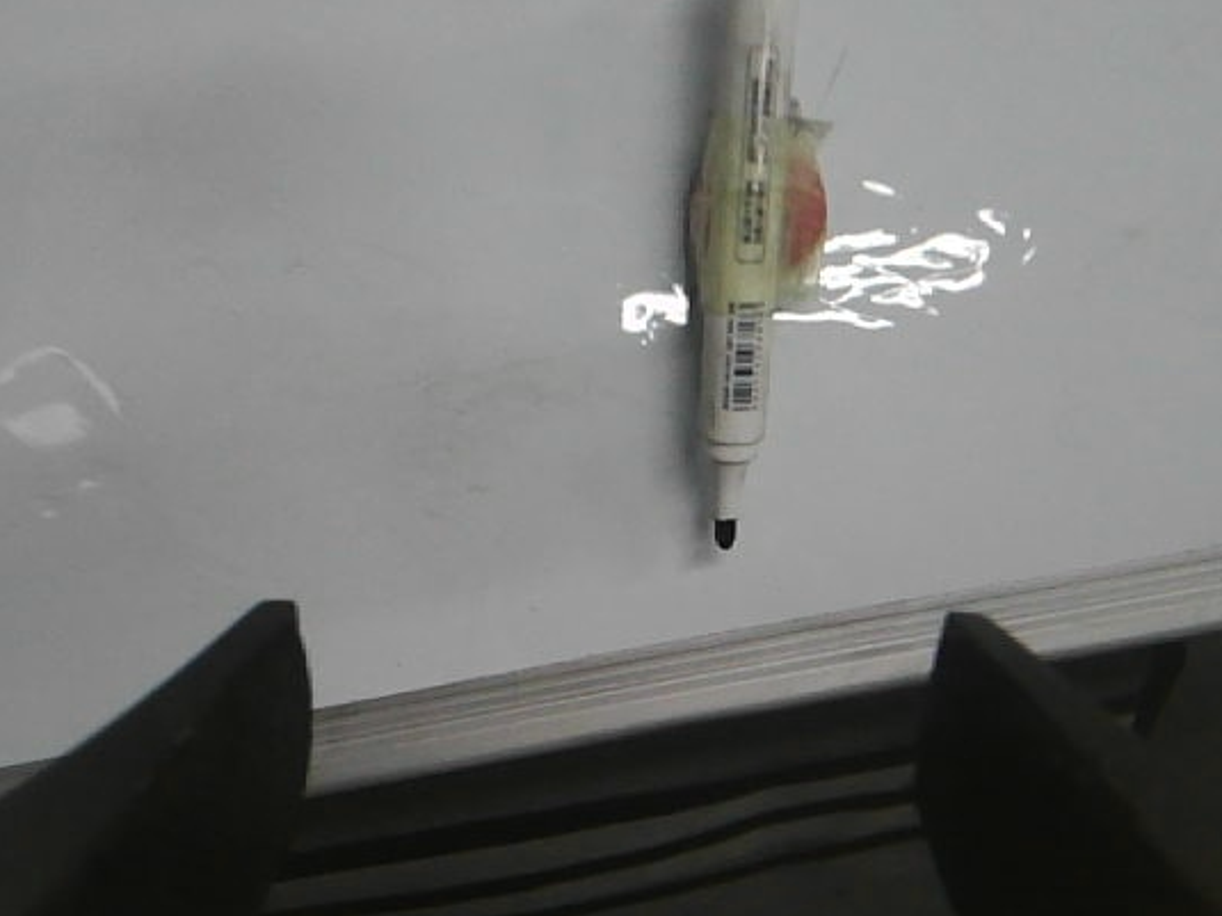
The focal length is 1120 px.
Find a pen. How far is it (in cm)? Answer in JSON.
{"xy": [745, 158], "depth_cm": 23.1}
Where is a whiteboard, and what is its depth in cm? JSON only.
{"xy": [288, 170], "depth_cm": 25.1}
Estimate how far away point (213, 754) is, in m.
0.089
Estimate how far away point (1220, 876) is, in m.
0.071
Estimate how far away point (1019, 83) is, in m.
0.258
